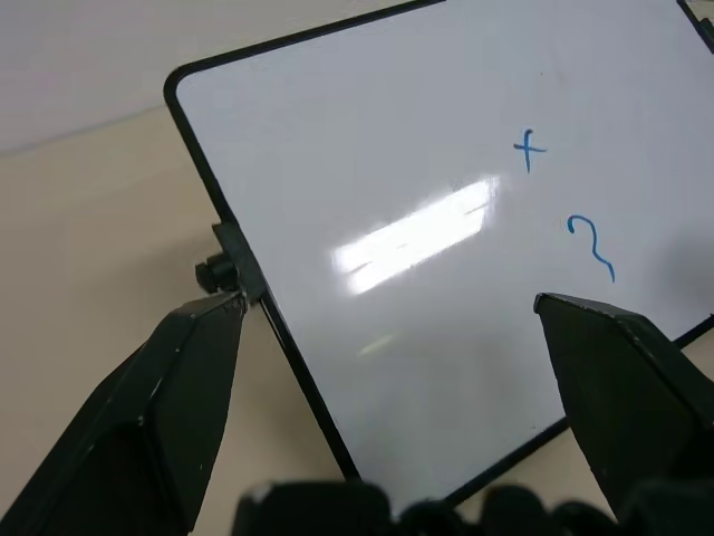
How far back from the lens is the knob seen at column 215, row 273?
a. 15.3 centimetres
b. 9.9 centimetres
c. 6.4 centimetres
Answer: a. 15.3 centimetres
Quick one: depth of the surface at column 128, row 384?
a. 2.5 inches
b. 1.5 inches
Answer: a. 2.5 inches
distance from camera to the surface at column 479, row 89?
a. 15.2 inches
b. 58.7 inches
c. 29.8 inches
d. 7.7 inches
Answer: d. 7.7 inches
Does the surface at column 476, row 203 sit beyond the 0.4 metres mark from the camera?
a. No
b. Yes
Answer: a. No
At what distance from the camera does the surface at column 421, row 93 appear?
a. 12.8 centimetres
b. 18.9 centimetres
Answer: b. 18.9 centimetres
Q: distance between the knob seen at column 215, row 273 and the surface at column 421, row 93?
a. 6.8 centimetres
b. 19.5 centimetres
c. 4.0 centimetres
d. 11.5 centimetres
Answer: d. 11.5 centimetres
